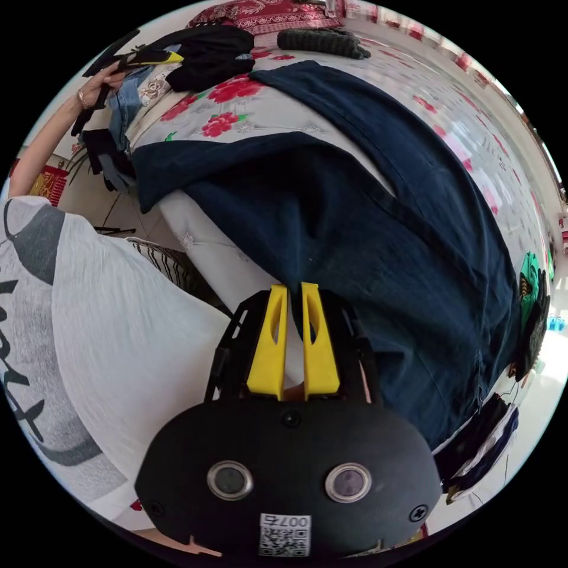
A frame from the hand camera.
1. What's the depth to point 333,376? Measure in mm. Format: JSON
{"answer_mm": 63}
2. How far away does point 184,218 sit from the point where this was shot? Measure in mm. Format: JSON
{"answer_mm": 252}
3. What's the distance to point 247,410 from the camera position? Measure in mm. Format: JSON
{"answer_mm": 46}
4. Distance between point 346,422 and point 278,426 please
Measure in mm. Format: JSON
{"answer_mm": 22}
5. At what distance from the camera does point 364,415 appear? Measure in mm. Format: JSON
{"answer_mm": 42}
